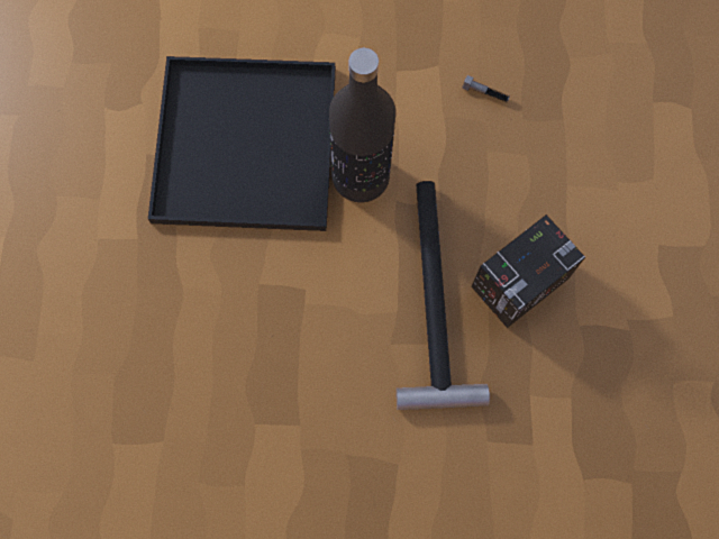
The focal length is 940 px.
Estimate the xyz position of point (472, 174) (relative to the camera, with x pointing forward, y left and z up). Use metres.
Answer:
(1.246, -0.149, 0.125)

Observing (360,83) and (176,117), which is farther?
(176,117)

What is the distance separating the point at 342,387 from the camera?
3.812 ft

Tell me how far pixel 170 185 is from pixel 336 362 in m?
0.322

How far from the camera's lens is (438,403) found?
1.135 m

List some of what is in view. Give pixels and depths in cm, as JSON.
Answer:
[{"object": "box", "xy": [527, 271], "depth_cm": 111.2}, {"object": "bolt", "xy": [483, 89], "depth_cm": 126.7}, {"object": "hammer", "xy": [436, 321], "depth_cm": 116.1}, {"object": "tray", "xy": [243, 144], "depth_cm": 125.4}]

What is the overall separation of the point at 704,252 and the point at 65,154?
2.777 feet

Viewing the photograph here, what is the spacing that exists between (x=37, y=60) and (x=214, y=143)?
282mm

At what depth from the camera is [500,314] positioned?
1172 mm

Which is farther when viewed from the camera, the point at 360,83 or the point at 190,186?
the point at 190,186

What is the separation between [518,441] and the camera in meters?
1.145

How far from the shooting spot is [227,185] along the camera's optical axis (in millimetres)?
1236

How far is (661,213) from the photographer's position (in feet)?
4.043

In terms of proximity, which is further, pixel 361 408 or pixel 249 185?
pixel 249 185

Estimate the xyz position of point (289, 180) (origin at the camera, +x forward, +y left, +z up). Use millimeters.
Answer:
(1239, 93, 118)

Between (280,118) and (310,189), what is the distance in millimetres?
111

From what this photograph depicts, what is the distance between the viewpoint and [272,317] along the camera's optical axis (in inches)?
46.76

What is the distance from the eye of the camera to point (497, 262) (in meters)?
1.114
